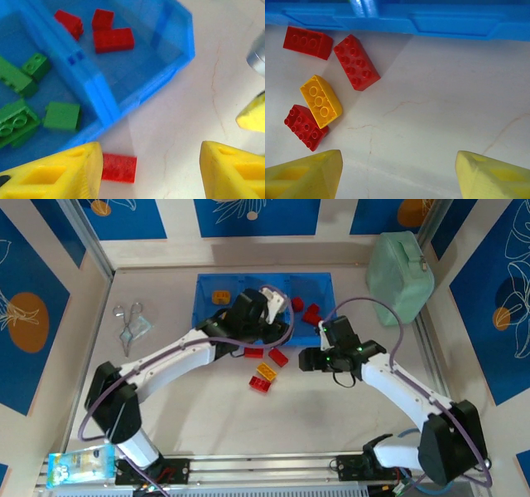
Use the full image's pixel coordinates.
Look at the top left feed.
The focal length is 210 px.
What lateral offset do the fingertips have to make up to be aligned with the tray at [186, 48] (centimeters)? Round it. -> right: 5 centimeters
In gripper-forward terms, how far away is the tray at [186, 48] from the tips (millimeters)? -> 211 millimeters
